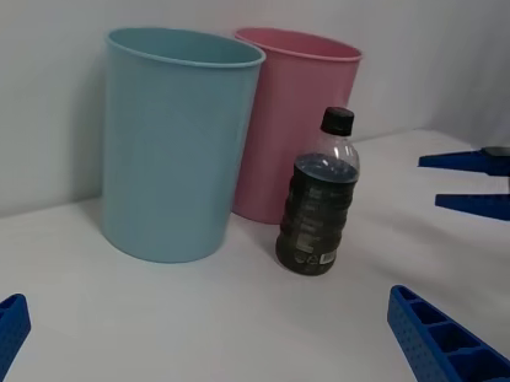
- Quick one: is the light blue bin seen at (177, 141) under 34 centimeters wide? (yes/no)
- yes
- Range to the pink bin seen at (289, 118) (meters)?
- 0.549 meters
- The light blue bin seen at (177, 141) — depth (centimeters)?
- 44.2 centimeters
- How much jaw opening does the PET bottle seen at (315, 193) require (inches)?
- 2.5 inches
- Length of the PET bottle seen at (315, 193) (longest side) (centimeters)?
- 17.9 centimeters
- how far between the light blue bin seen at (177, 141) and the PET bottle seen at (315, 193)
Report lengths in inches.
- 5.8 inches
